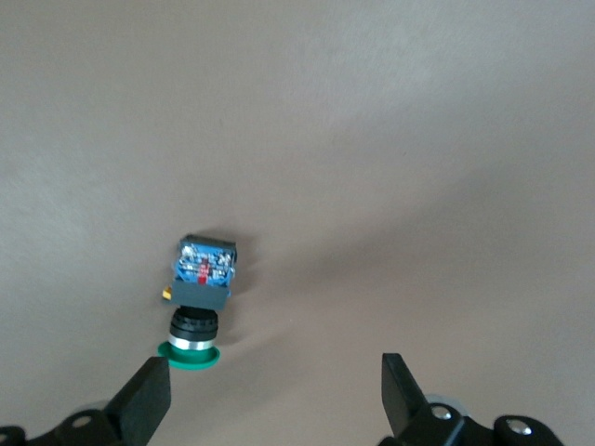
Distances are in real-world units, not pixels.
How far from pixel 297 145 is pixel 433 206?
10.8 centimetres

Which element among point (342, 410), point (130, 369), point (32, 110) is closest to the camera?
point (32, 110)

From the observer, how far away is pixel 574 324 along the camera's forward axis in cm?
29.3

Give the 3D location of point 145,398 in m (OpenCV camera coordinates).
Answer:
(-0.055, 0.061, 0.126)

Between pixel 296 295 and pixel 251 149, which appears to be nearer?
pixel 251 149

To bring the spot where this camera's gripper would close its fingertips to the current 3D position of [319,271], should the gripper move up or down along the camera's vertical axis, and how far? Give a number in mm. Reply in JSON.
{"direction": "up", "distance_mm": 31}

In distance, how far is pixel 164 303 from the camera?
0.240 metres

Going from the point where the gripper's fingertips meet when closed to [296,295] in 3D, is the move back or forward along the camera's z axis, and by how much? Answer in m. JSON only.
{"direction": "forward", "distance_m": 0.089}

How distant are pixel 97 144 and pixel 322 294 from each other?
17.4cm

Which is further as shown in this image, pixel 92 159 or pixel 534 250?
pixel 534 250

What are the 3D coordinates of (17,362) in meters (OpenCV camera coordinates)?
(-0.181, 0.087, 0.229)

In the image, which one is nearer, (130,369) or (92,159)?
(92,159)

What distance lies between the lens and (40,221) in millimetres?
219

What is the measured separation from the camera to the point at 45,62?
20.7 centimetres

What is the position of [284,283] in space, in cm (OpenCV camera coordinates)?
(-1.1, 3.9, 25.0)

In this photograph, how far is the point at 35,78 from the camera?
0.681 feet

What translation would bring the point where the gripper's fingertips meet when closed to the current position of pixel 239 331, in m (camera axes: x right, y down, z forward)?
(-0.032, 0.010, 0.086)

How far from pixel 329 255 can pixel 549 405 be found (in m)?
0.236

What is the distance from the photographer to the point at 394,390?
12.8 centimetres

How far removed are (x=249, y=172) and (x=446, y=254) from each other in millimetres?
155

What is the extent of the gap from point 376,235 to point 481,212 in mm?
82

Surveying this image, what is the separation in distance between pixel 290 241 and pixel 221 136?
8.2cm

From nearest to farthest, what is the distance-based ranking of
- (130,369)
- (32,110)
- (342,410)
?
(32,110) → (130,369) → (342,410)

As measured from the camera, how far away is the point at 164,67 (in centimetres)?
21.7

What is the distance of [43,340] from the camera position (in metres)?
0.230

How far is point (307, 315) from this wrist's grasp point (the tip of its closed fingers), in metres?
0.093

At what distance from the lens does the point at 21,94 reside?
20.8 cm
